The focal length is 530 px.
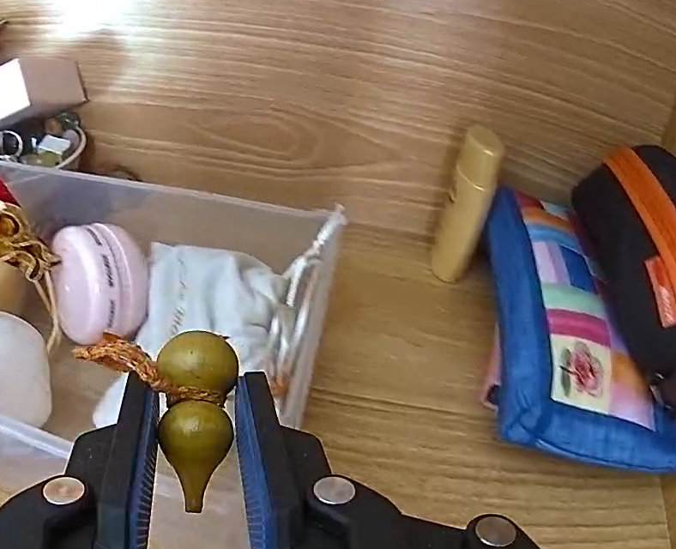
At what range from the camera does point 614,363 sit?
0.804 ft

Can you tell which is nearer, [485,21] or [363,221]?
[485,21]

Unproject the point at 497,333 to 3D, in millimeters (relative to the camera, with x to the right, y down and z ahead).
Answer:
(91, 32, 288)

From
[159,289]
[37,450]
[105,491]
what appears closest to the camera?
[105,491]

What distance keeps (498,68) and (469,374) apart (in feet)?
0.634

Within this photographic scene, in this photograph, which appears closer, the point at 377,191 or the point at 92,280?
the point at 92,280

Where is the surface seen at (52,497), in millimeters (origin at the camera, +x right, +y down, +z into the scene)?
(-40, 34, 66)

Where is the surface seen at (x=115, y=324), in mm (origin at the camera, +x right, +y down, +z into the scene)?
(-106, 25, 239)

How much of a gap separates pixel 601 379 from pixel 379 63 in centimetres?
23.2

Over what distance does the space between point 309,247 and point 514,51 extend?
0.631 feet

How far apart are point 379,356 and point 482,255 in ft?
0.469

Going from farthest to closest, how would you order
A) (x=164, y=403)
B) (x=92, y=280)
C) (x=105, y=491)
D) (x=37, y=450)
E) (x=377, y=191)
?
(x=377, y=191) > (x=92, y=280) > (x=37, y=450) > (x=164, y=403) > (x=105, y=491)

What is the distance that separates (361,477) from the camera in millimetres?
244

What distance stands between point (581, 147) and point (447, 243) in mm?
125

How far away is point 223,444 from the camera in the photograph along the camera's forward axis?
0.107 metres

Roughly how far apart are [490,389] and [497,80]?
0.195 metres

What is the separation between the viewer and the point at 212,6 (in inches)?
12.22

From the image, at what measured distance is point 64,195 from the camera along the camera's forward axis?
0.891ft

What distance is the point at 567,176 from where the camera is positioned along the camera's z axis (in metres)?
0.363

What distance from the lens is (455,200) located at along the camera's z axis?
337mm

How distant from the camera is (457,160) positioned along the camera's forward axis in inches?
13.08

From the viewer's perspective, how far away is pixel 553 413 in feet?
0.739

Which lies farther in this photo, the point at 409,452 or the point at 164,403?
the point at 409,452
